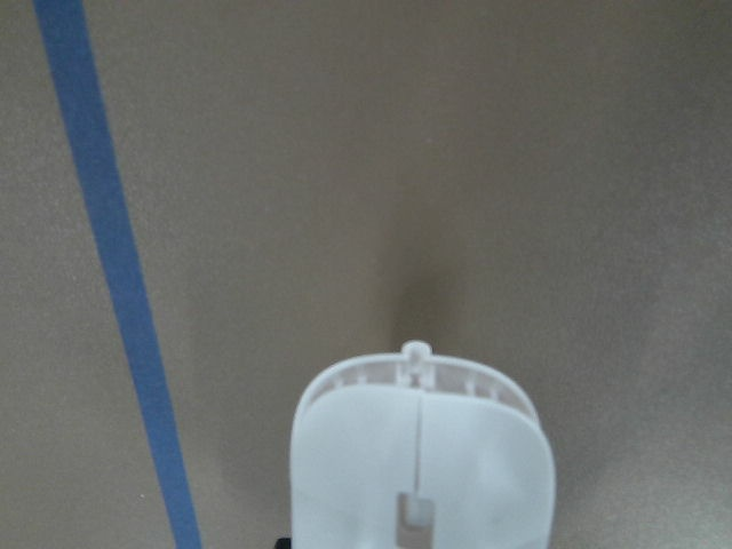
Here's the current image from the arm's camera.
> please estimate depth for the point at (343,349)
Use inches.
Approx. 6.1 in
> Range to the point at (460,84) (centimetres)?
Approx. 11.7 cm
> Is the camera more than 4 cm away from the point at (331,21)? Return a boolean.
True
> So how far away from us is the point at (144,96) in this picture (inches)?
Approx. 4.8 in
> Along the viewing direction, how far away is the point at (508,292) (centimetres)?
Approx. 14.4 cm
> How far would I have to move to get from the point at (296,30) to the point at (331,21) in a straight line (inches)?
Approx. 0.3 in
